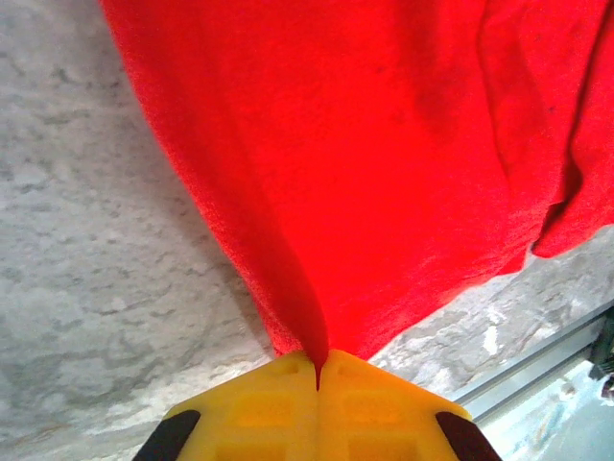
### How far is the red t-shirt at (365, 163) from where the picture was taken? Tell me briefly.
Seen from the camera, the red t-shirt at (365, 163) lies at a depth of 3.7 in.

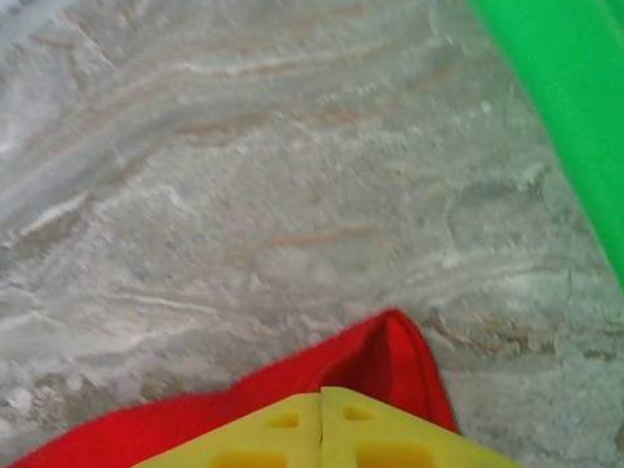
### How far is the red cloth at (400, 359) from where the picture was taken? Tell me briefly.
Seen from the camera, the red cloth at (400, 359) lies at a depth of 6.8 in.

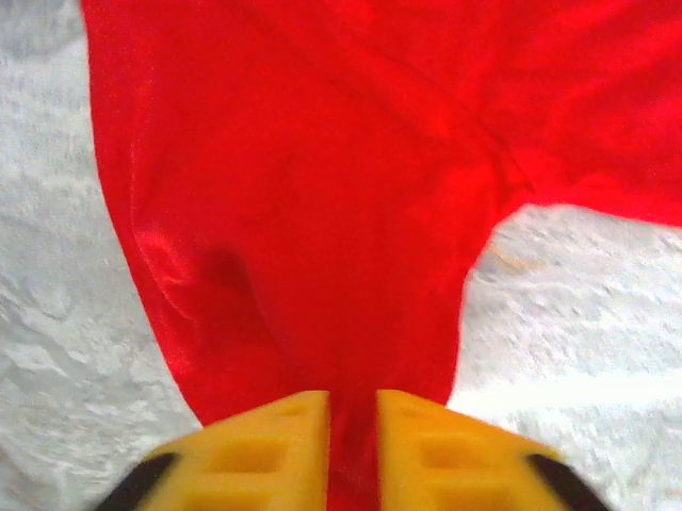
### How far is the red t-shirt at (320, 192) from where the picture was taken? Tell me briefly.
Seen from the camera, the red t-shirt at (320, 192) lies at a depth of 6.2 in.

